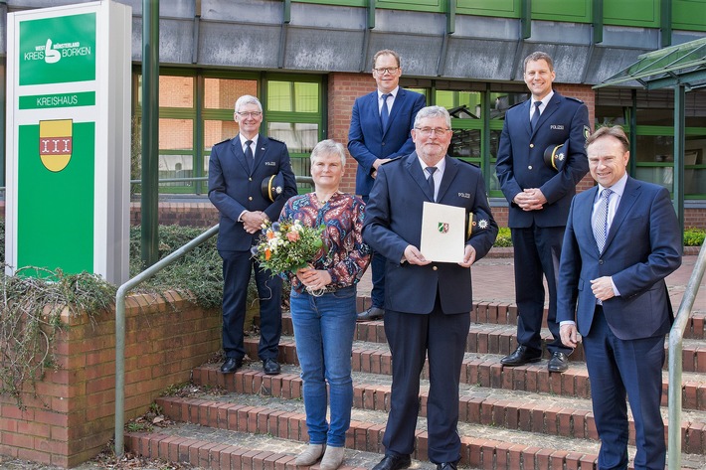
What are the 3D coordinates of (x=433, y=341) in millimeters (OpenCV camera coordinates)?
(453, 603, 4496)

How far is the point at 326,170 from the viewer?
4.71 metres

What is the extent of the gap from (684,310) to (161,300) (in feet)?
12.0

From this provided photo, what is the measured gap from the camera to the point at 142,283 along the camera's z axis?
6.15 meters

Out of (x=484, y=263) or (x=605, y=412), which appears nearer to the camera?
(x=605, y=412)

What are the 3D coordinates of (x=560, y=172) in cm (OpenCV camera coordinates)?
(137, -41, 523)

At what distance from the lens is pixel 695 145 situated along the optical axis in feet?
53.8

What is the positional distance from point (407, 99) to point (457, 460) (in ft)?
9.23

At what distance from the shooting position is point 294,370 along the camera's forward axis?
6.14 metres

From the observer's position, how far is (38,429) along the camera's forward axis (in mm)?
5336

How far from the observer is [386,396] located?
5469mm

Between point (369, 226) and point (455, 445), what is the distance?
134 centimetres

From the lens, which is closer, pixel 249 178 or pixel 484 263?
pixel 249 178

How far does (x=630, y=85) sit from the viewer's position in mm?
15438

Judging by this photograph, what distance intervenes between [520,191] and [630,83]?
35.9ft

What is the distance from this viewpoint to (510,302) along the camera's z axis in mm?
6676

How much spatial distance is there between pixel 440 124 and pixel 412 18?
10.1 meters

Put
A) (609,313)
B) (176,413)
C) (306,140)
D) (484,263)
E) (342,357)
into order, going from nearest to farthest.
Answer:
(609,313)
(342,357)
(176,413)
(484,263)
(306,140)

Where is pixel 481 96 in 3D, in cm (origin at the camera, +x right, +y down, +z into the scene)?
(248, -266, 1527)

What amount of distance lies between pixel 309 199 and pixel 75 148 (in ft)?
7.38

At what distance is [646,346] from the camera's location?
389 cm

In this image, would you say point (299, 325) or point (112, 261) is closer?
point (299, 325)

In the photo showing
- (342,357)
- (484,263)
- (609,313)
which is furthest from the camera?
(484,263)
